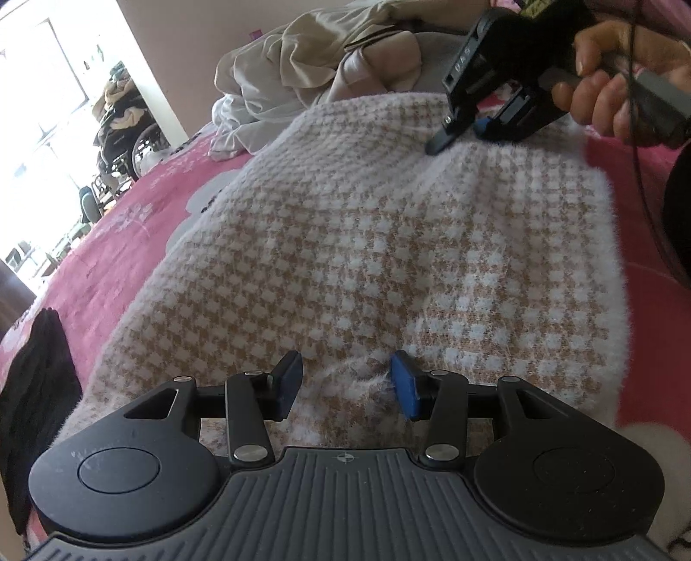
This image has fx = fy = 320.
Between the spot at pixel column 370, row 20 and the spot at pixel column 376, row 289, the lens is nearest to the spot at pixel column 376, row 289.
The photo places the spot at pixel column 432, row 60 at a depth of 37cm.
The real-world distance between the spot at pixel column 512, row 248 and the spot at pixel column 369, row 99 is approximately 23cm.
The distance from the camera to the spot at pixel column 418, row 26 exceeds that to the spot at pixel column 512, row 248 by 21cm.
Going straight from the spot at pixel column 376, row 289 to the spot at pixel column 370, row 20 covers 45cm.
